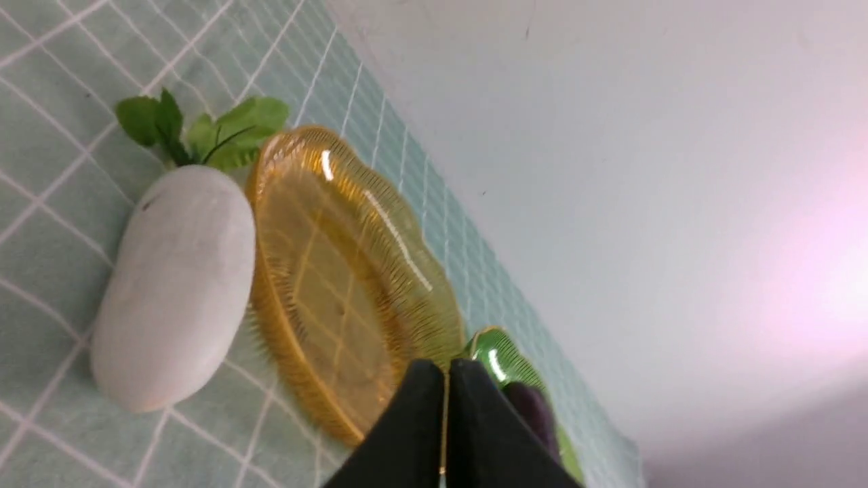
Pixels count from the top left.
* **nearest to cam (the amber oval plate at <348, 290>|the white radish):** the white radish
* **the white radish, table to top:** 0.052 meters
